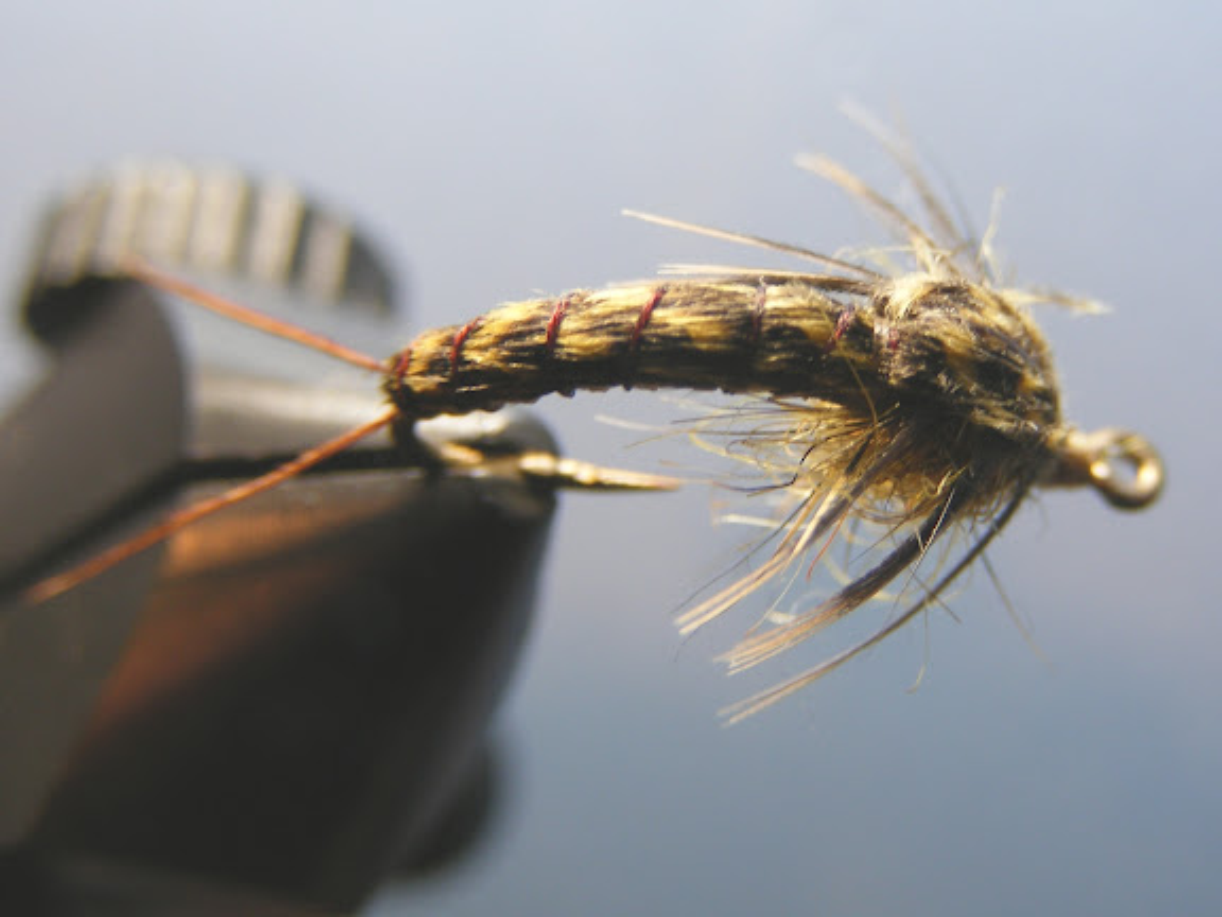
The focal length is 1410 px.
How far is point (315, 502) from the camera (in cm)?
3.3
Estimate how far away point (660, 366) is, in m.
0.03
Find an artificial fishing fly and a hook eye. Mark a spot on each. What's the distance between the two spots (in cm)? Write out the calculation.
Artificial fishing fly: pixel (811, 378), depth ≈ 2.8 cm
Hook eye: pixel (1114, 465), depth ≈ 3.4 cm
Offset in the image plane ≈ 0.8 cm
Depth offset = 3.4 - 2.8 = 0.6 cm
Total distance = sqrt(offset in the image plane^2 + depth offset^2) = sqrt(0.8^2 + 0.6^2) = 1.0 cm
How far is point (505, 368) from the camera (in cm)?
3.0
